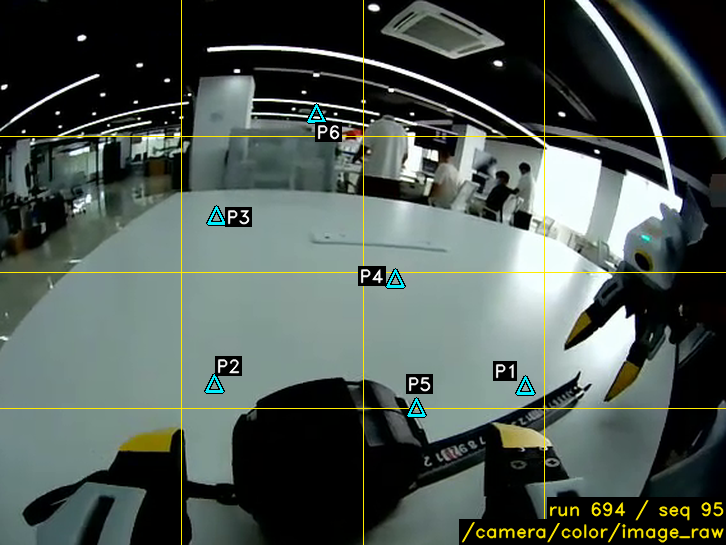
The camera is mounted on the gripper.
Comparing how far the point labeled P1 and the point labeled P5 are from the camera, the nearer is the point labeled P5.
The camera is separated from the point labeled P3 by five hundred fifty-eight millimetres.
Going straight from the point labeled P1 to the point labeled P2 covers two hundred eighty-nine millimetres.
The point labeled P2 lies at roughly one hundred sixty-nine millimetres from the camera.
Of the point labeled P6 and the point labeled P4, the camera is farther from the point labeled P6.
